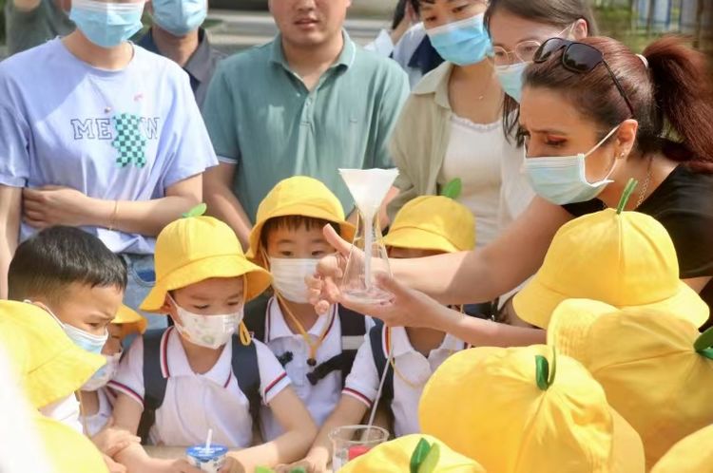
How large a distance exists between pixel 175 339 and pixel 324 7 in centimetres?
131

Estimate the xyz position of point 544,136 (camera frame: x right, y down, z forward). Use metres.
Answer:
(0.45, -0.24, 2.79)

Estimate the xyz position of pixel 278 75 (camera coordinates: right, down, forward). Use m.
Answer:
(-0.28, -0.58, 4.20)

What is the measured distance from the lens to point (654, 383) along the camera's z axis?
1.59 m

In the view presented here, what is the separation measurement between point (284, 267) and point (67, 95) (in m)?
0.87

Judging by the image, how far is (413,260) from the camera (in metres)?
3.18

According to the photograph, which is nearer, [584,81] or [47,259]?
[584,81]

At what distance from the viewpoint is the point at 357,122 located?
4125 mm

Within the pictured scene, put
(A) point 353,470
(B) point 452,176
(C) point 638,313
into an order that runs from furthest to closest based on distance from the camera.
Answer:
(B) point 452,176, (C) point 638,313, (A) point 353,470

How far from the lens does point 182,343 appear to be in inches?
142

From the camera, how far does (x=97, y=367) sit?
2084 millimetres

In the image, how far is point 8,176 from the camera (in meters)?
3.62

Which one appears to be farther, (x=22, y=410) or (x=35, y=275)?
(x=35, y=275)

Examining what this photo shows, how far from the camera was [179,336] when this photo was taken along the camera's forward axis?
11.9 ft

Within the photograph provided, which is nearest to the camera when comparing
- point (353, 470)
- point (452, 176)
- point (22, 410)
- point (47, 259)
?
point (22, 410)

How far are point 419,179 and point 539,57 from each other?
1.32 meters

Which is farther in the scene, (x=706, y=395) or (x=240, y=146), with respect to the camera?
(x=240, y=146)

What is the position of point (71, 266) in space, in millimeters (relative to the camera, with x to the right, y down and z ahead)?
(-799, 84, 3268)

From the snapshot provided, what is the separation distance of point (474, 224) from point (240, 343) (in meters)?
0.85

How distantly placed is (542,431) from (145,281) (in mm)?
2544

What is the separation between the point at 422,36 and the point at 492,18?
1564mm

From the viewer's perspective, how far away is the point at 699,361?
1.61 m

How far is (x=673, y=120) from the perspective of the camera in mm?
2691
